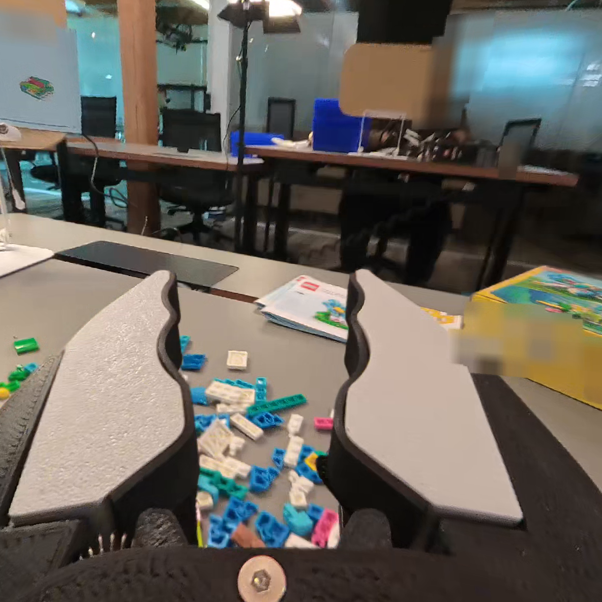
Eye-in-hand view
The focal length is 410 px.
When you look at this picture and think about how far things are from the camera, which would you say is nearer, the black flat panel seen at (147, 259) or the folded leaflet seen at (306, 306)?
The folded leaflet is closer.
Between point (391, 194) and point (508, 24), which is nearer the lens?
Looks like point (391, 194).
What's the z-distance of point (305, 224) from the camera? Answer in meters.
It's about 4.235 m away.
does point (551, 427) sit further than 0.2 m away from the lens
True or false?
True.
